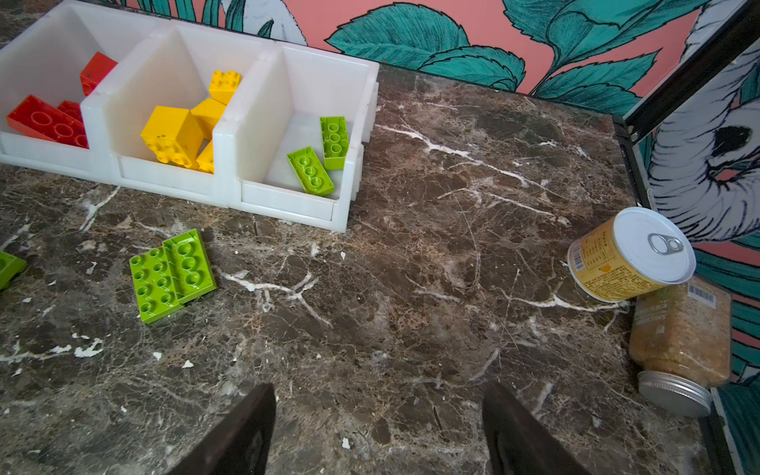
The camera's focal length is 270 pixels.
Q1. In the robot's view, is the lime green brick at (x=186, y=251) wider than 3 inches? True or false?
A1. false

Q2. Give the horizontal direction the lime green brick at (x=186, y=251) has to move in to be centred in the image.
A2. right

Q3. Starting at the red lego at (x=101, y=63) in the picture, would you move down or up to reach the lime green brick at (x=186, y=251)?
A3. down

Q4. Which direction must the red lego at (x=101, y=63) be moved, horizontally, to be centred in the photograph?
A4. right

